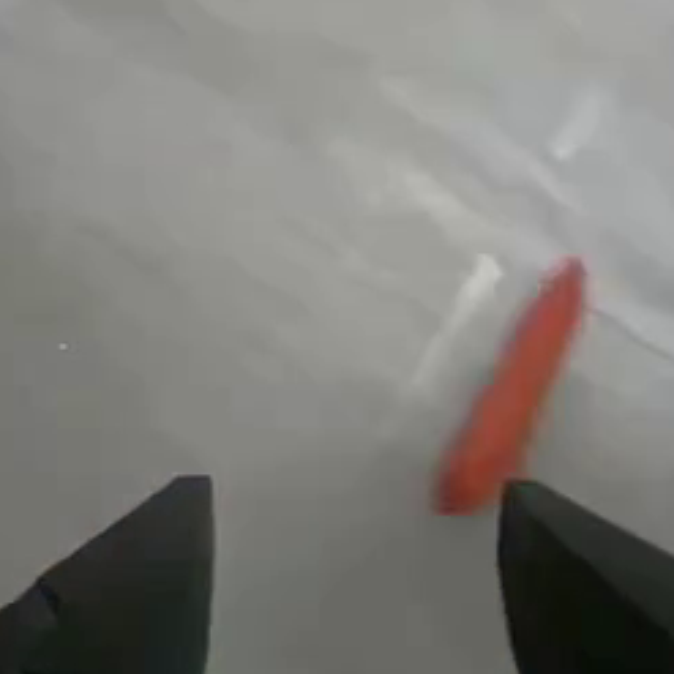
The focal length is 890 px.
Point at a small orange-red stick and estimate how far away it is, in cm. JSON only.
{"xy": [514, 386], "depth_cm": 19.2}
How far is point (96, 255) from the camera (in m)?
0.225
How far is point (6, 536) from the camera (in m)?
0.224
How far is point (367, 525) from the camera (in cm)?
20.2
